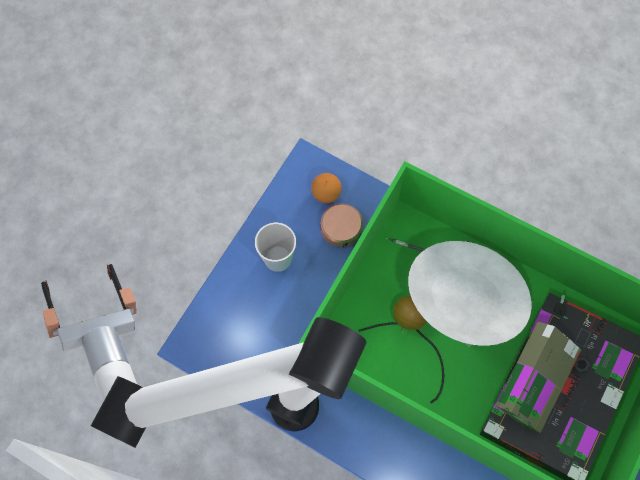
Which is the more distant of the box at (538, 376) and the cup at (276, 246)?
the cup
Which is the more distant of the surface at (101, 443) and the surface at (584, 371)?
the surface at (101, 443)
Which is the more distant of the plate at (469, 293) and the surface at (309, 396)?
the plate at (469, 293)
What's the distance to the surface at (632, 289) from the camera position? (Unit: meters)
1.6 m
